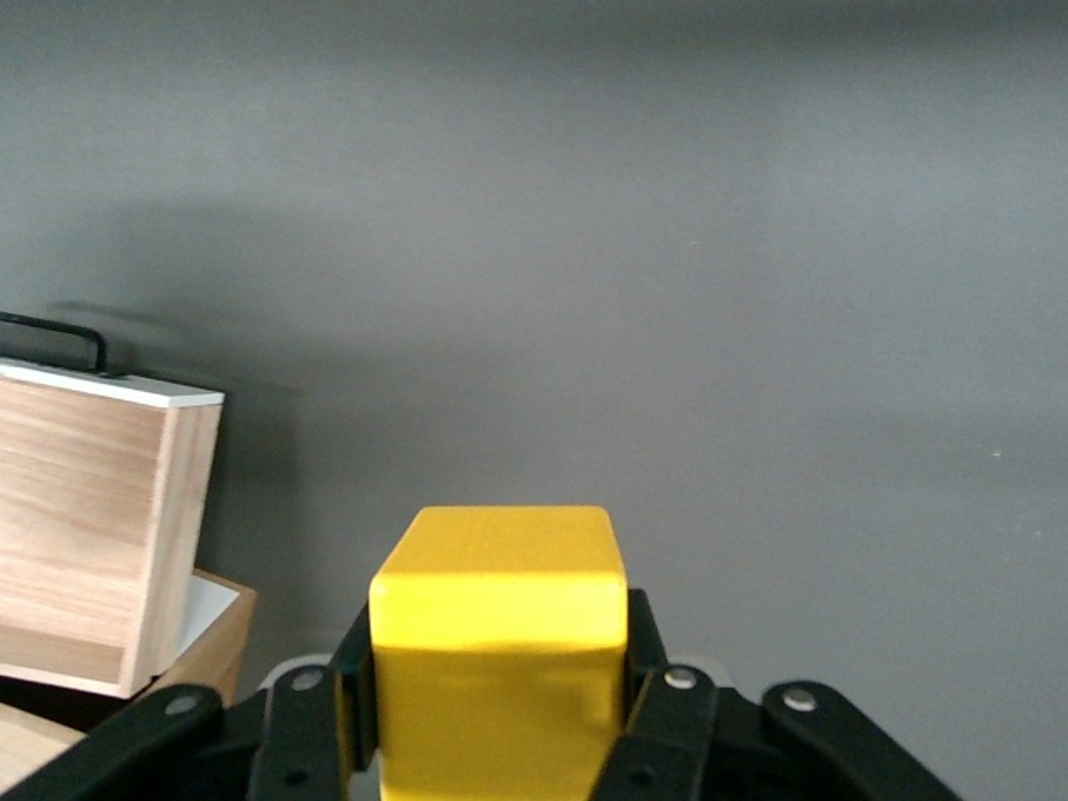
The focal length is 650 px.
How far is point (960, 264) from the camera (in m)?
0.48
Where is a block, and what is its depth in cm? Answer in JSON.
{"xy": [498, 601], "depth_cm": 11.6}
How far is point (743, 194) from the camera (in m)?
0.48
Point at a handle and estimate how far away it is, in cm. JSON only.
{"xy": [87, 334], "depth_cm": 53.6}
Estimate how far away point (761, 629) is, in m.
0.59
